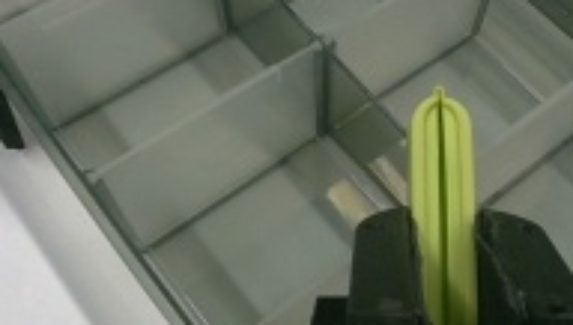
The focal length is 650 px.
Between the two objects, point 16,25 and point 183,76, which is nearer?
point 16,25

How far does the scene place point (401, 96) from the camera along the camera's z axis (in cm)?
20.3

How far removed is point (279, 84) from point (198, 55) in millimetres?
58

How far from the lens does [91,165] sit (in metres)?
0.197

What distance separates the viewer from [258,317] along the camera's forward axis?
17.1cm

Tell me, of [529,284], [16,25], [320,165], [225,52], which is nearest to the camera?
[529,284]

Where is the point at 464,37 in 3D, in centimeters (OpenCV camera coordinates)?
(5.8, -4.1, 21.0)

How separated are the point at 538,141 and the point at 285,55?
0.244 ft

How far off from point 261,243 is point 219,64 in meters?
0.063

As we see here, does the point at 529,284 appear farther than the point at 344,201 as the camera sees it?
No

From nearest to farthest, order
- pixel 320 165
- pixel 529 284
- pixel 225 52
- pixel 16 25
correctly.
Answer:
pixel 529 284 < pixel 16 25 < pixel 320 165 < pixel 225 52

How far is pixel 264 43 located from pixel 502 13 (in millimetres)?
80

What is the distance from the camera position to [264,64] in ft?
0.685

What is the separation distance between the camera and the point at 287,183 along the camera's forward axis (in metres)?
0.190

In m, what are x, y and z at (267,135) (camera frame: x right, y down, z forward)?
(-0.004, -0.007, 0.178)

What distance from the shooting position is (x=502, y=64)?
208 mm

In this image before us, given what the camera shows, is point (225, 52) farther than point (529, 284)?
Yes

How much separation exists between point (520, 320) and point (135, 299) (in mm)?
125

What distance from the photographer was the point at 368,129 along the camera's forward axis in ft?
0.542

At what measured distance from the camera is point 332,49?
0.535 ft

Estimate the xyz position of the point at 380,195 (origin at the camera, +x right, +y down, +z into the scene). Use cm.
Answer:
(2.7, 0.9, 18.6)

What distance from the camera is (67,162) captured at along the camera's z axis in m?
0.147

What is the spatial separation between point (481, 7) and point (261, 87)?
0.083m
